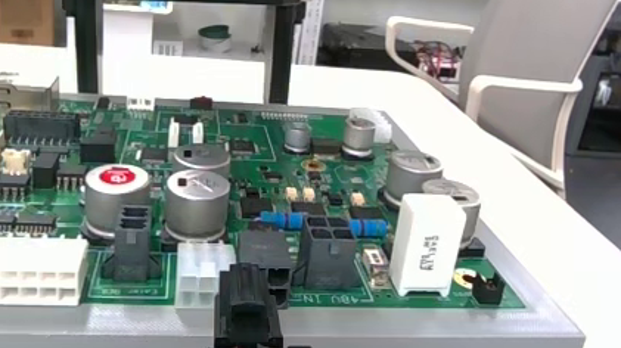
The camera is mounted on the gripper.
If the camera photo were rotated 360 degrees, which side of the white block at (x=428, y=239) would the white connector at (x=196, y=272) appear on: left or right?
left

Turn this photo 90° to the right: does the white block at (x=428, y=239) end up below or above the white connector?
below

